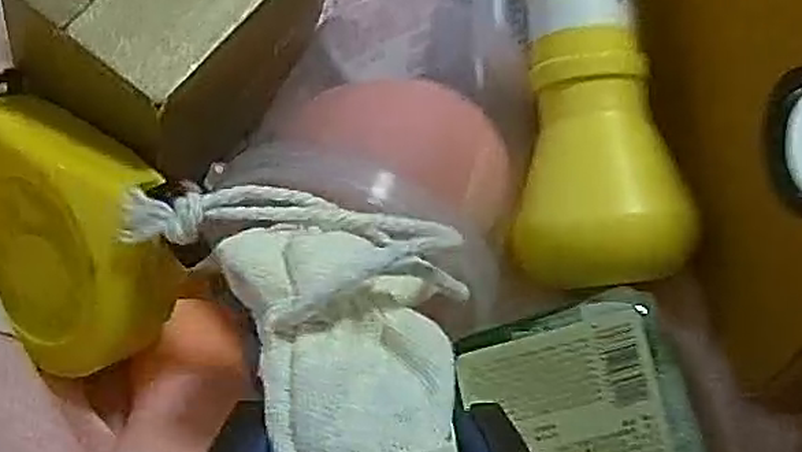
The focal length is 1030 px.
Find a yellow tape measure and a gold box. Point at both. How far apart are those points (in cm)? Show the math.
Yellow tape measure: at (51, 251), depth ≈ 19.4 cm
Gold box: at (177, 17), depth ≈ 18.8 cm
Gap in the image plane ≈ 5.2 cm
Depth gap = 19.4 − 18.8 = 0.6 cm
Total distance = √(gap in the image plane² + depth gap²) = √(5.2² + 0.6²) = 5.2 cm
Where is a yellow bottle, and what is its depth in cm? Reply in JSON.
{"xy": [591, 121], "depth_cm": 20.4}
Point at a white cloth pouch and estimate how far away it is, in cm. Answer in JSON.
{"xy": [359, 366], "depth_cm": 14.0}
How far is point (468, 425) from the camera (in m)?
0.14
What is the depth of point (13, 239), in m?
0.20
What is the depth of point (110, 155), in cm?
19.3
